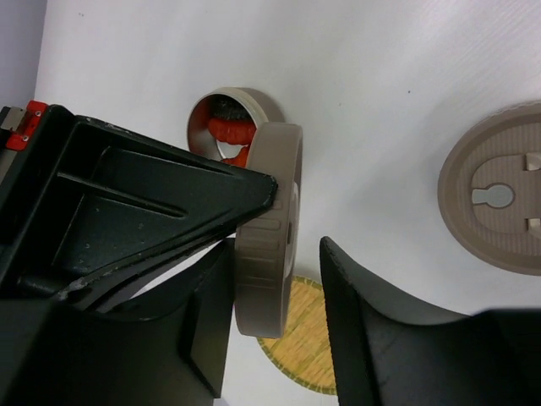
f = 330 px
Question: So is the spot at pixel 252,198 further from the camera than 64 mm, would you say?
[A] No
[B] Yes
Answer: B

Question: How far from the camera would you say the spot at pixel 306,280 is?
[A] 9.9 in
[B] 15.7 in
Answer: B

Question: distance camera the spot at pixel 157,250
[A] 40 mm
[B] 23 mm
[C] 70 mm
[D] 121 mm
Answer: D

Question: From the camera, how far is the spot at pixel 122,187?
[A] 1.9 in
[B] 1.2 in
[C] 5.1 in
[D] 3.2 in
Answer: C

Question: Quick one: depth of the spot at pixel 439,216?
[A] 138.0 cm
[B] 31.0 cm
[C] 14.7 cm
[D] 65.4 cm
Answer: B

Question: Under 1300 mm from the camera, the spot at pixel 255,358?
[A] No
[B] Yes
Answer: B

